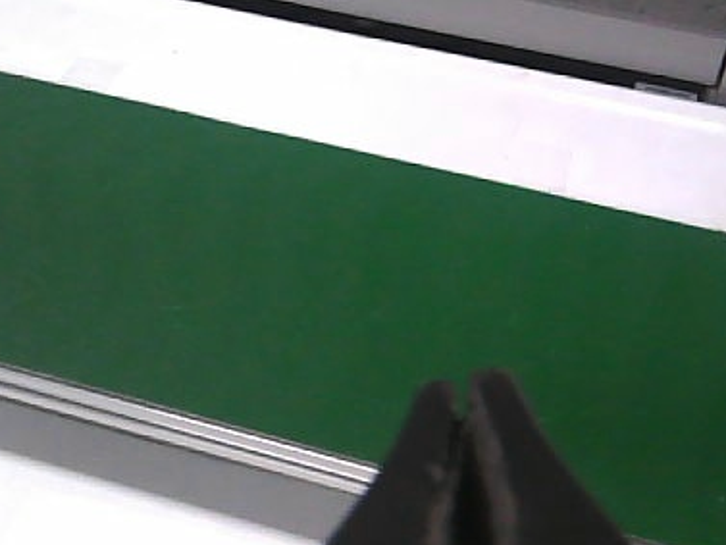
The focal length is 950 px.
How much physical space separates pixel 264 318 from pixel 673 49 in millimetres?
317

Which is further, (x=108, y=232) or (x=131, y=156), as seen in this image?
(x=131, y=156)

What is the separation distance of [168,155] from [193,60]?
0.178 m

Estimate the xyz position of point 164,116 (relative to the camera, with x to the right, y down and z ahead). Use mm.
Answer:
(-92, -73, 450)

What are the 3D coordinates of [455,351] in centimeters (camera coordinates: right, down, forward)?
(3.5, 3.0, 36.3)

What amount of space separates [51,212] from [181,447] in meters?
0.120

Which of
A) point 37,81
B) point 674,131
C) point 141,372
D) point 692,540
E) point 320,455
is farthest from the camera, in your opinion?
point 674,131

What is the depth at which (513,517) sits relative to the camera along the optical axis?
0.082 m

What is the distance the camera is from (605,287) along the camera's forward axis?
14.94 inches

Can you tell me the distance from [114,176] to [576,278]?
0.205m

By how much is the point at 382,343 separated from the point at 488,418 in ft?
0.878

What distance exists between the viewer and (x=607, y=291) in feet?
1.240

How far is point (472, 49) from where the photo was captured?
23.46 inches

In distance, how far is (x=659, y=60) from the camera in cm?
55.4

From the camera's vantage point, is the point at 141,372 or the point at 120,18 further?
the point at 120,18

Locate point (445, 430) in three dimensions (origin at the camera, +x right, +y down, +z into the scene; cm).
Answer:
(0.8, 1.6, 9.8)

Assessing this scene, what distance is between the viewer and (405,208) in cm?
41.0

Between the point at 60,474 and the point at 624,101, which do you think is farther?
the point at 624,101

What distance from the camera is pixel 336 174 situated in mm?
424

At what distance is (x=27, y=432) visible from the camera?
0.430 meters

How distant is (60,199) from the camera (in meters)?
0.420

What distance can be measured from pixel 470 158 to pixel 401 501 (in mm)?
455

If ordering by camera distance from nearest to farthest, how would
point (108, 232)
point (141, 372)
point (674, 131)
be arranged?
1. point (141, 372)
2. point (108, 232)
3. point (674, 131)
